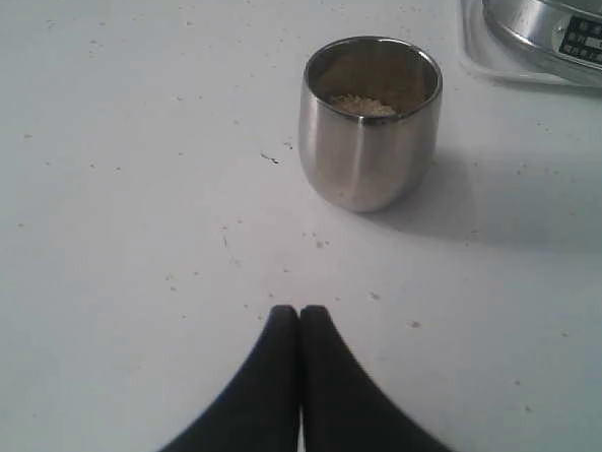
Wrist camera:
Weighing point (104, 79) against point (365, 448) for camera distance, the nearer is point (365, 448).
Weighing point (314, 198) against point (381, 125) for camera distance, the nearer is point (381, 125).
Weighing point (464, 3) against point (359, 143) for camera distance, the nearer is point (359, 143).
As the crow flies, point (464, 3) to point (359, 143) is 25.5 cm.
The distance between the camera and point (124, 261) comes out to 26.1 cm.
